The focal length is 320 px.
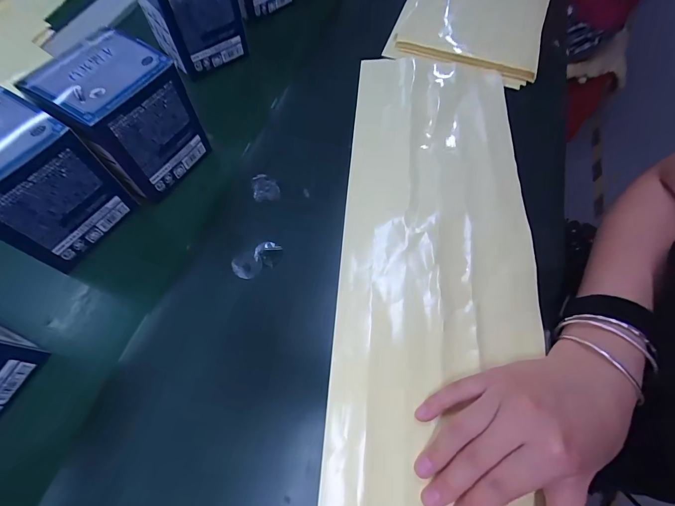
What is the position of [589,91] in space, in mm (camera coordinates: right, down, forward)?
(692, -444, 879)

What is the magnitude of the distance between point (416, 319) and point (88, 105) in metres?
0.30

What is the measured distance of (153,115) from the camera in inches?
9.89

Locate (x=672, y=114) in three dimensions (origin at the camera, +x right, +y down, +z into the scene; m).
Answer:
(1.052, -0.434, 1.005)

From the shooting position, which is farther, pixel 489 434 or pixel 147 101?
pixel 147 101

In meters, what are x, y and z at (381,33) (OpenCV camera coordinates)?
(0.074, -0.368, 0.537)

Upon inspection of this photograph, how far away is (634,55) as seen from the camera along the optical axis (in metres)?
0.85

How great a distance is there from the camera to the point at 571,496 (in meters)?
0.19

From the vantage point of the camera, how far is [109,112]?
0.22 meters

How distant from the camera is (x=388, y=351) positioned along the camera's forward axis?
297mm

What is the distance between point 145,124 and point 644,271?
417mm

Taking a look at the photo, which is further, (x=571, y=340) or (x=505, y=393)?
(x=571, y=340)

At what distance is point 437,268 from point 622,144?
1245 mm

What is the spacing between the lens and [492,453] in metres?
0.19

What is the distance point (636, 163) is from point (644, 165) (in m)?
0.03

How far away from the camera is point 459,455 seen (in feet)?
0.66

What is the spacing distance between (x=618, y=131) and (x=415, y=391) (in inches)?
49.19

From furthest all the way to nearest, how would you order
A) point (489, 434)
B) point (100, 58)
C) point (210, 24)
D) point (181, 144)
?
point (210, 24), point (181, 144), point (100, 58), point (489, 434)

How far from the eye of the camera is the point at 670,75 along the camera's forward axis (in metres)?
0.92

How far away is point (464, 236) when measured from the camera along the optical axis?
11.21 inches

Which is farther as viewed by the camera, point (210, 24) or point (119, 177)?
point (210, 24)

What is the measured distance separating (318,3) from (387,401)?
56.5 centimetres

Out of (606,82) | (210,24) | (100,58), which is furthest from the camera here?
(606,82)
